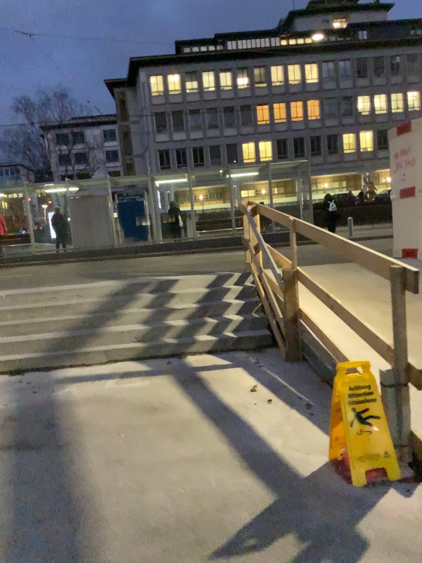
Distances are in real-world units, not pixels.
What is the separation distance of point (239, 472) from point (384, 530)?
88 cm

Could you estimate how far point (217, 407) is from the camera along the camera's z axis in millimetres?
3869

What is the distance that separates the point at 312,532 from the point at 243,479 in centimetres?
60

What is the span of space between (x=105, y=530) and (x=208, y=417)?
1.45m

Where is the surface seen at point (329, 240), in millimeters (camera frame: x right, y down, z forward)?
(905, -269, 3521)

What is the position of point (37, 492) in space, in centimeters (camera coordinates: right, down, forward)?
(-100, 126, 270)

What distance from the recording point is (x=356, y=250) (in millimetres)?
3162

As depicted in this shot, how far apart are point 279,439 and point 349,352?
128 centimetres

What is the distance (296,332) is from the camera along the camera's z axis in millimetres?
4883

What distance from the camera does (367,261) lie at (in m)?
2.94

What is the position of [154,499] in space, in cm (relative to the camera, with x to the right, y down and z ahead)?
(-30, 121, 252)

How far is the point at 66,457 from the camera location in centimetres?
314

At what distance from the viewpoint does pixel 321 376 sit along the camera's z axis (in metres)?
4.30

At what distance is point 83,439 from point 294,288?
8.38 feet

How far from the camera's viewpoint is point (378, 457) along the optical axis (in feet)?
8.25

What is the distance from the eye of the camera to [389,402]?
2662mm

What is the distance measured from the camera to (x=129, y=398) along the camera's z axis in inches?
168
